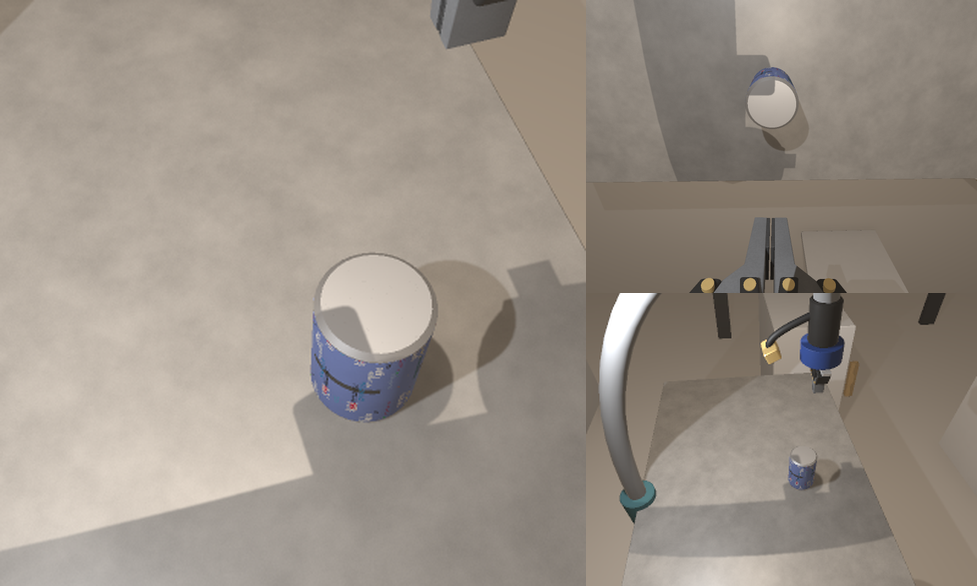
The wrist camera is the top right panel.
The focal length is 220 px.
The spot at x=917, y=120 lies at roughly 44 centimetres from the camera.
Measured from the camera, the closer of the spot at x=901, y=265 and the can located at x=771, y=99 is the can located at x=771, y=99.
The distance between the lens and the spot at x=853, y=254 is 147 centimetres.
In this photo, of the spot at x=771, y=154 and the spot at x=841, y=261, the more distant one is the spot at x=841, y=261.
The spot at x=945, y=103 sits 43 centimetres from the camera.
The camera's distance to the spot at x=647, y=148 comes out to 44 centimetres.
